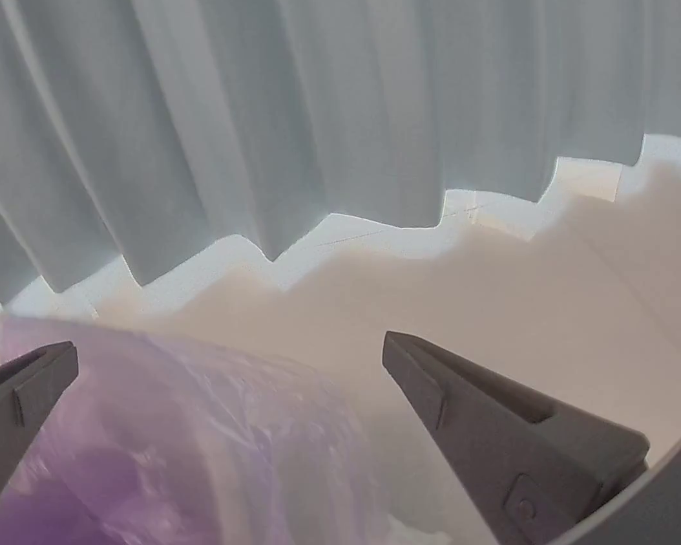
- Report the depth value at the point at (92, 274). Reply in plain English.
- It's 503 millimetres away.
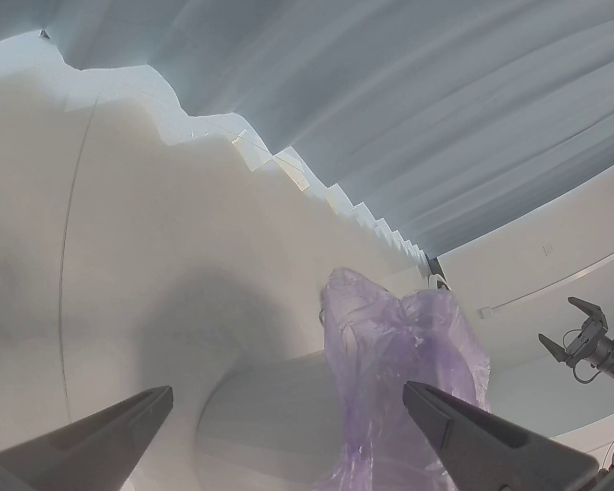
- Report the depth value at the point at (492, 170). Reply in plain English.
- It's 868 millimetres away.
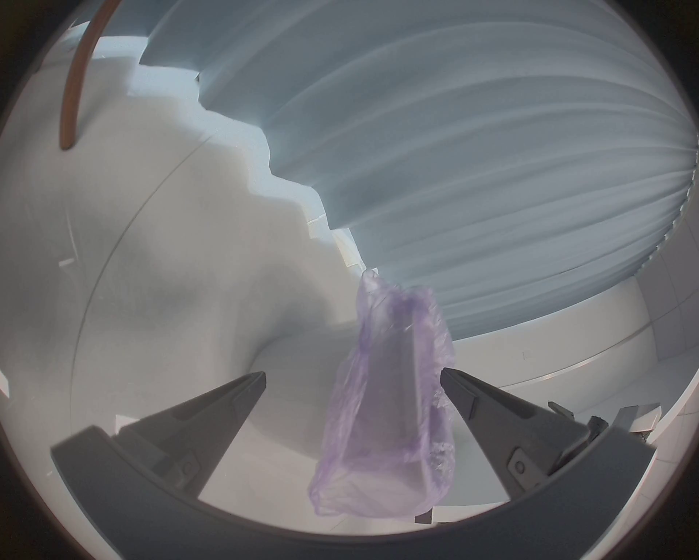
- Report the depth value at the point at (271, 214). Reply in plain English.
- It's 371 millimetres away.
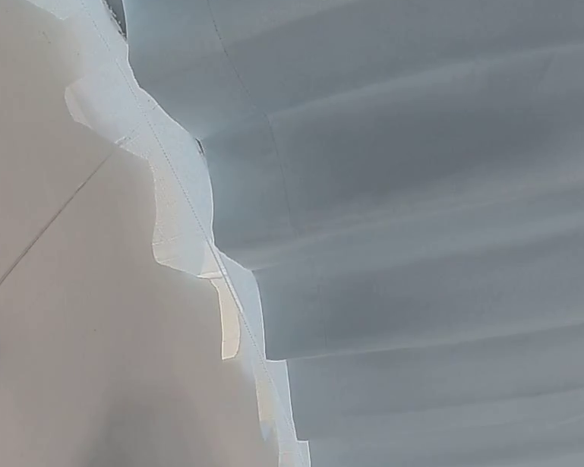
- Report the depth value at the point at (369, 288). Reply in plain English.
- It's 538 millimetres away.
